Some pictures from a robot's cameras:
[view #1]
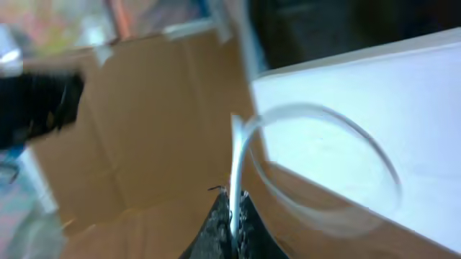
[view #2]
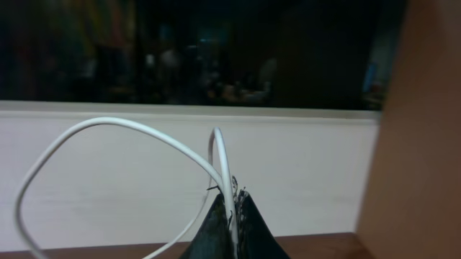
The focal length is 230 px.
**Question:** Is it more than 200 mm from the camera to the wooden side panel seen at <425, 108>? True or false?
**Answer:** True

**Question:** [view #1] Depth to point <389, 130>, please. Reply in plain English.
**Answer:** 461 mm from the camera.

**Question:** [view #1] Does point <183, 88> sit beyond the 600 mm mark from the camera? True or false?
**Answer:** True

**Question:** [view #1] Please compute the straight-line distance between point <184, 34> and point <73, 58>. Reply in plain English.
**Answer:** 388 mm or so.

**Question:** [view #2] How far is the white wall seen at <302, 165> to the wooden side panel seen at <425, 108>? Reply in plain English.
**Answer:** It comes to 298 mm.

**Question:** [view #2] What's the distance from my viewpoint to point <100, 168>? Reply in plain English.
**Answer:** Around 558 mm.

